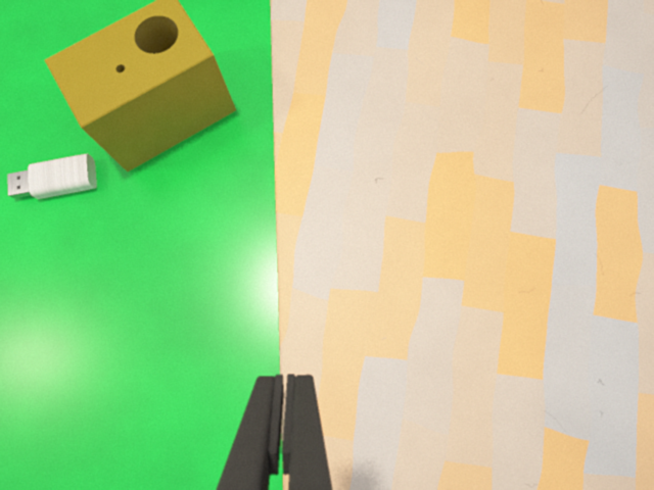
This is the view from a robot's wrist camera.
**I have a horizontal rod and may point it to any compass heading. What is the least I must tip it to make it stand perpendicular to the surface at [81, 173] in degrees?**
about 88°

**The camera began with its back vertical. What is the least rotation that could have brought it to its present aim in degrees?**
about 75°

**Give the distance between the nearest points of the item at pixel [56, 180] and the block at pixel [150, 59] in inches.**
about 0.4 inches

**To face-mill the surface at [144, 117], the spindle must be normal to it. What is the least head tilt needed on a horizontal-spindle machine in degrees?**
about 0°

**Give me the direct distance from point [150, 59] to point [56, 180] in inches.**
about 3.2 inches

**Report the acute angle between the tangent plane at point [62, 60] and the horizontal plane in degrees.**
about 0°

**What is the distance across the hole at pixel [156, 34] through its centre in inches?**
about 0.8 inches

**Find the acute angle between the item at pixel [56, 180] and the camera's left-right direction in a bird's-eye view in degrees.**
about 11°

